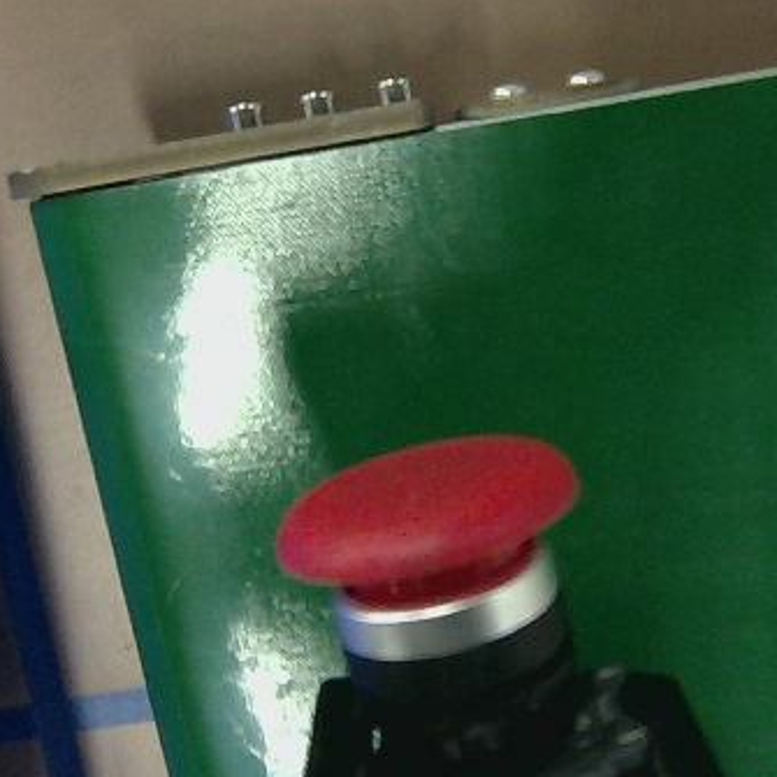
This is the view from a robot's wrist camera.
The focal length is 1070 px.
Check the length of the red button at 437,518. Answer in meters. 0.044 m
